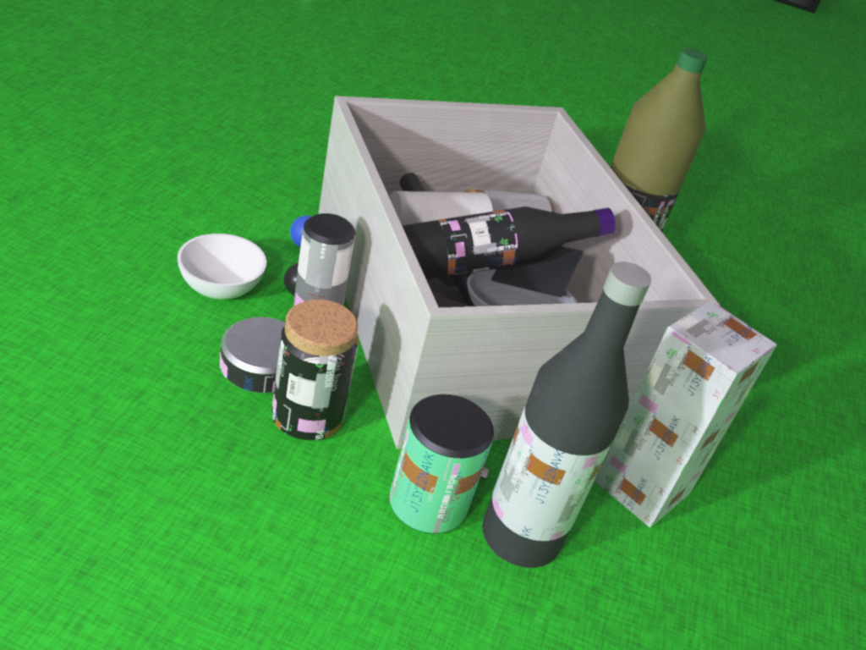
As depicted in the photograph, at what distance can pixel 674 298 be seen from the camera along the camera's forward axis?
0.923 m

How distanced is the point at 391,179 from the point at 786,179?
2.503ft

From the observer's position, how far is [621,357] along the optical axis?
67.3cm

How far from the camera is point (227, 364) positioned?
88.2 centimetres

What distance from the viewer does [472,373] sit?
0.833 metres

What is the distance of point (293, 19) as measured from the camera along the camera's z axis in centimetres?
163.0

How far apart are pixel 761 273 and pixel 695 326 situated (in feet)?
1.814

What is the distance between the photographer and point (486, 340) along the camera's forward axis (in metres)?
0.809

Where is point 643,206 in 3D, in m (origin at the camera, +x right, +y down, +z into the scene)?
(0.250, -0.140, 1.063)

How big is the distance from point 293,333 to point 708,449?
15.71 inches

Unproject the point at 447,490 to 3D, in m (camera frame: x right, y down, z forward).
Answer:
(0.013, 0.141, 0.762)

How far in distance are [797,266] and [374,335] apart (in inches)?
27.84

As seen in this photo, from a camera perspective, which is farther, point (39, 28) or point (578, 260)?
point (39, 28)

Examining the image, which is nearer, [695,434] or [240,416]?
[695,434]

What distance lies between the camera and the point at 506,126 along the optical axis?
113.4 centimetres

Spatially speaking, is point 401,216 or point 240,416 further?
point 401,216

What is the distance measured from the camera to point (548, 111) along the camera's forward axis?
3.730 ft
